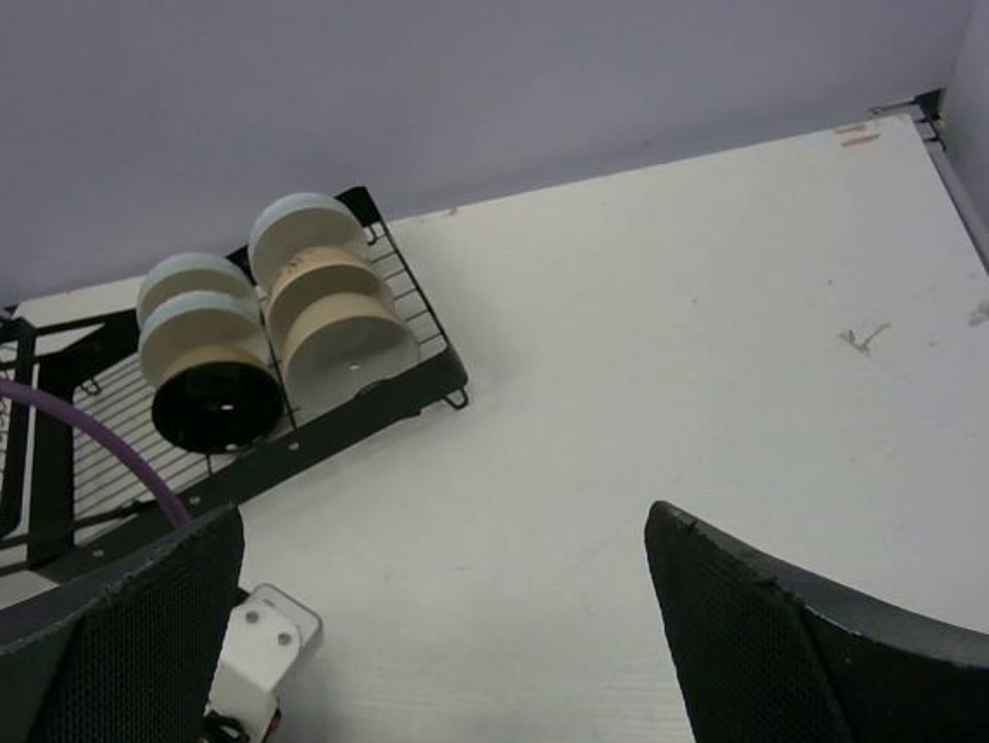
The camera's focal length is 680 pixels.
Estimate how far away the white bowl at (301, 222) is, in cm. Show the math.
Real span ~ 10.6 cm
Opposite edges: (249, 254), (353, 216)
Span in the image = sqrt((353 - 249)**2 + (254 - 216)**2) = 111 px
Depth = focal length * real span / span in the image = 680 * 10.6 / 111 = 64.9 cm
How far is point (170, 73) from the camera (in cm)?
66.8
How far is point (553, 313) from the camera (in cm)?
61.8
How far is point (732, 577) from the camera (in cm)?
10.4
